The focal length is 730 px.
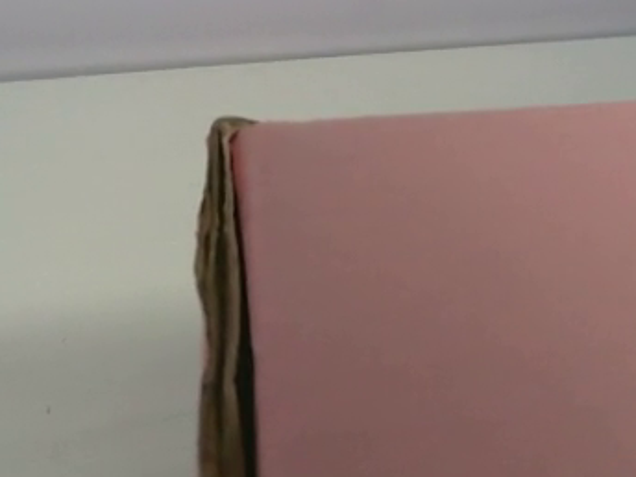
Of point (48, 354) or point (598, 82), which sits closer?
point (48, 354)

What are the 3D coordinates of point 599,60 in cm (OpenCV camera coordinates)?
(21.9, -13.7, 58.7)

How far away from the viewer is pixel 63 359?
0.298 m

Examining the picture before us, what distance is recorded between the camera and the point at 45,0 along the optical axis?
0.461 m

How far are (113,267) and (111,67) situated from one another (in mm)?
209

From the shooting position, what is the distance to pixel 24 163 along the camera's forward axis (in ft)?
1.301

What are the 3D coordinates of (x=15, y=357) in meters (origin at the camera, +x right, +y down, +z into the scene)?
(-0.127, 0.050, 0.296)

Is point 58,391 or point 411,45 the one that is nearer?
point 58,391

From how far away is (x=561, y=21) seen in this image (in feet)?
2.053

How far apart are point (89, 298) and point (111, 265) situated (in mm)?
25

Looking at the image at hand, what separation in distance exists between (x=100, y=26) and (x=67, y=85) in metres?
0.051

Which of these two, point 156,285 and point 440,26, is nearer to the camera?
point 156,285

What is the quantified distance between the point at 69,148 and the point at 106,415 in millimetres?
188

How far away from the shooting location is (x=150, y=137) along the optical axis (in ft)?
1.413

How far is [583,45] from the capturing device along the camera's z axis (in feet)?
1.980

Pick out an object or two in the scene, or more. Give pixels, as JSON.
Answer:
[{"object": "paper box", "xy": [551, 366]}]

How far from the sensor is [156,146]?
1.389ft

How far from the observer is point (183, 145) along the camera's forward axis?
16.87 inches
